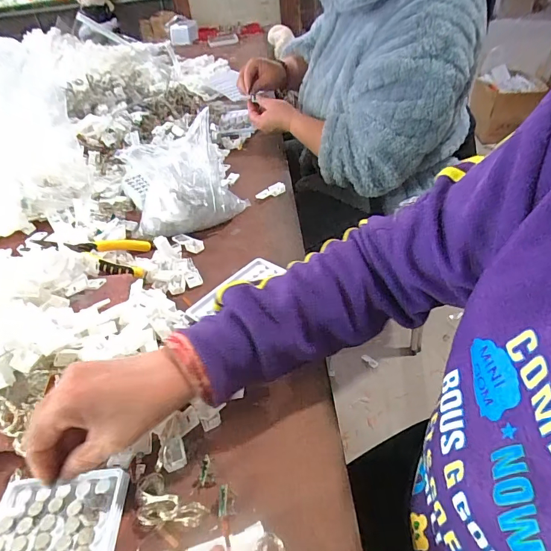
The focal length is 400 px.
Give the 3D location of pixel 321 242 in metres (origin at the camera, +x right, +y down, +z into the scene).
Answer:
(0.103, -0.076, 0.899)

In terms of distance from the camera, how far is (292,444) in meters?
0.347

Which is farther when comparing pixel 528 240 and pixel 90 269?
pixel 90 269

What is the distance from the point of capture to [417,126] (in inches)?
26.23

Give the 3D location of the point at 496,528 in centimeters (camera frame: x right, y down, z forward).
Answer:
(11.3, 13.0, 20.3)

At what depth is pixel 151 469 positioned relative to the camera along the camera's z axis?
337 millimetres

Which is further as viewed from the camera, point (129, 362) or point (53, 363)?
point (53, 363)

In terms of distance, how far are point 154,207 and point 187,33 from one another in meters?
1.524

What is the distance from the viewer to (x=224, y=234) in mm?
617

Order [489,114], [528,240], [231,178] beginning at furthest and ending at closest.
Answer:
[489,114] > [231,178] > [528,240]

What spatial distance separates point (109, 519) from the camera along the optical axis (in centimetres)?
29.8

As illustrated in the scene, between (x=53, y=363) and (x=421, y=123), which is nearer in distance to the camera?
(x=53, y=363)

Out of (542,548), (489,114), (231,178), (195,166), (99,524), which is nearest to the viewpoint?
(542,548)

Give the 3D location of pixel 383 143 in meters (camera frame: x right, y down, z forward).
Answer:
(0.184, -0.225, 0.673)

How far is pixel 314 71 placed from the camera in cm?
82.2

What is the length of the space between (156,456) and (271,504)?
4.26 inches

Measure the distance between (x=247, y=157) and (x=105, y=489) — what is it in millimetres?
645

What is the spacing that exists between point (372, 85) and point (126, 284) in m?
0.507

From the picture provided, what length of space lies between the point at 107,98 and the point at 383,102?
0.622 meters

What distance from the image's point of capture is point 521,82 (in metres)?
2.346

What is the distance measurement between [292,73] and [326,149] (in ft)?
0.976

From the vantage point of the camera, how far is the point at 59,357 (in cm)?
36.2

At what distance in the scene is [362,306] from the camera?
344 millimetres
